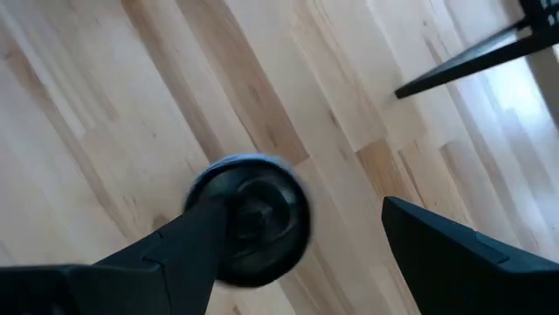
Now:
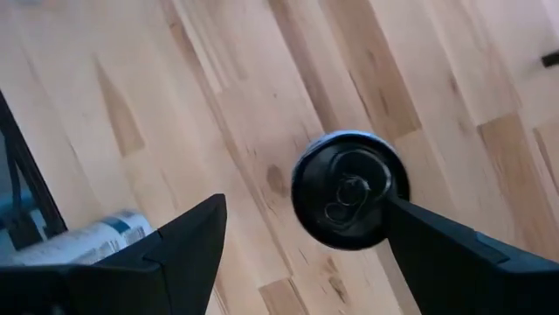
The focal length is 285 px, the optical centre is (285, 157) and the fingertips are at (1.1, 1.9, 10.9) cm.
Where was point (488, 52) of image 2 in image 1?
[356, 88]
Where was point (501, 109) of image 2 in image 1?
[372, 137]
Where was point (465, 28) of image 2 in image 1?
[335, 67]
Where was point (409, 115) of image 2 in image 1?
[296, 148]
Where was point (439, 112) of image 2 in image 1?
[323, 142]
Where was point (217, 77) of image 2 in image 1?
[78, 116]
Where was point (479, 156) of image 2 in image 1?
[361, 179]
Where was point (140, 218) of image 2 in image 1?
out of view
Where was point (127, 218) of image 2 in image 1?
out of view
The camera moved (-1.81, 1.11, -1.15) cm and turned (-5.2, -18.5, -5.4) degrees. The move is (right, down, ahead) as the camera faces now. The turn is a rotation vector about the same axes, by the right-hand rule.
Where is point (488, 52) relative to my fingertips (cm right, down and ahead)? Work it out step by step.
Same point in image 1: (356, 88)
Lens distortion: small
Without the rotation = (356, 88) rotated by (5.2, 18.5, 5.4) degrees = (480, 60)
Parallax in x = 480 - 488 = -8 px, too small to triangulate
Estimated depth ≈ 26.2 cm
Right of the camera ≈ 19.0 cm
Down from the camera ≈ -9.8 cm
Offset = (right, down, depth) - fingertips = (19.0, -9.8, 26.2) - (1.1, 1.9, 10.9) = (17.9, -11.7, 15.3) cm
Between the fingers? no
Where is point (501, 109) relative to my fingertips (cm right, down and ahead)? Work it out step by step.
Same point in image 1: (372, 137)
Lens distortion: small
Without the rotation = (372, 137) rotated by (5.2, 18.5, 5.4) degrees = (493, 119)
Parallax in y = 119 - 109 = 10 px
Pixels from centre = 119 - 157 = -38 px
Depth = (focal length * move down - pixels from centre * move ahead) / parallax = (285 * 1.11 - (-38) * (-1.15)) / 10 = (316.35 - 43.7) / 10 = 272.65 / 10 = 27.3 cm
Right of the camera ≈ 21.0 cm
Down from the camera ≈ -4.6 cm
Offset = (right, down, depth) - fingertips = (21.0, -4.6, 27.3) - (1.1, 1.9, 10.9) = (19.9, -6.5, 16.4) cm
Between the fingers? no
